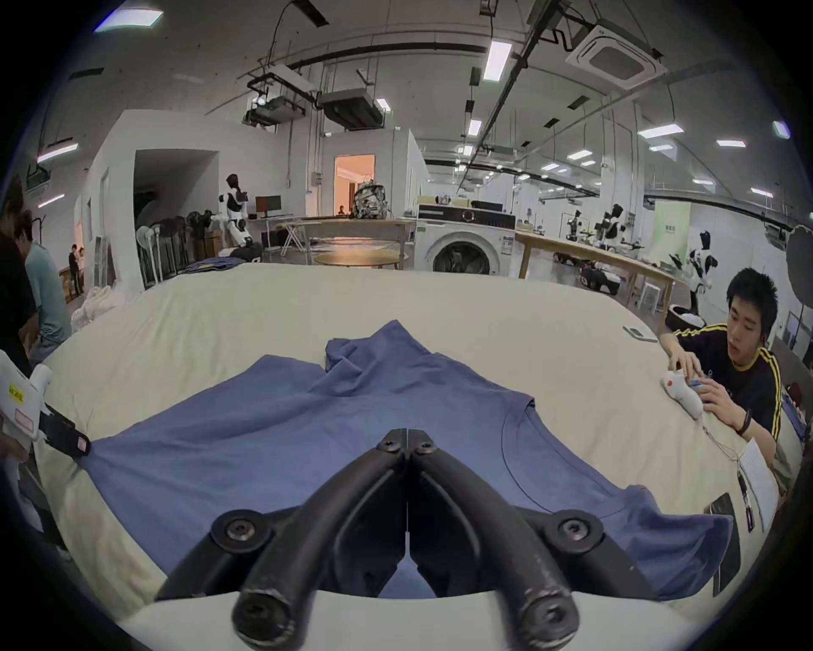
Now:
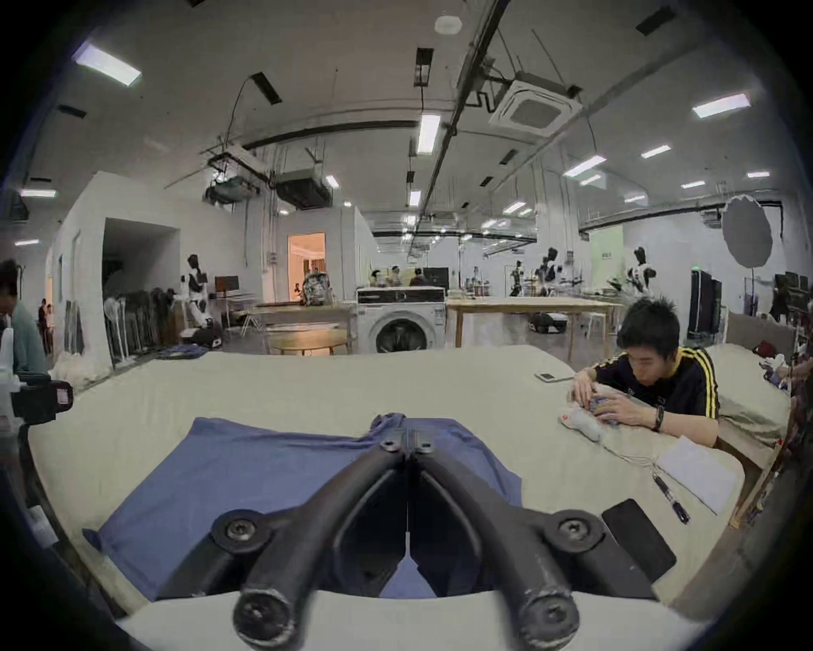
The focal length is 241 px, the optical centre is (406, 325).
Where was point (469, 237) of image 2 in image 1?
[526, 177]
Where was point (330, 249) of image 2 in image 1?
[379, 172]
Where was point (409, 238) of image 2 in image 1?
[463, 170]
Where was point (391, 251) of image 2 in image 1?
[442, 181]
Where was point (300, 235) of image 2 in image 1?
[347, 157]
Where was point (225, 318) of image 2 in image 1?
[265, 238]
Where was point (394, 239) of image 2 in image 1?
[446, 169]
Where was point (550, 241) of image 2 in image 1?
[614, 198]
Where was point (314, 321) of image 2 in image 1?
[364, 237]
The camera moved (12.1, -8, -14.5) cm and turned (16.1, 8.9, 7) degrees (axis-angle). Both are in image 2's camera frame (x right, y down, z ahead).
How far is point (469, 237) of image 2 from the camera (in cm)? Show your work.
Same point in image 1: (526, 177)
Lens distortion: too large to triangulate
Estimated depth ≈ 710.4 cm
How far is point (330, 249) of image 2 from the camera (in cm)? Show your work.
Same point in image 1: (379, 172)
Lens distortion: too large to triangulate
Estimated depth ≈ 613.0 cm
